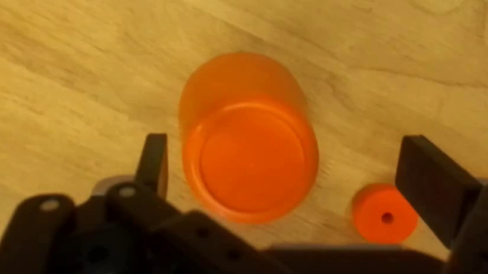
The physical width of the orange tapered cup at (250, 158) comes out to 0.054 meters.
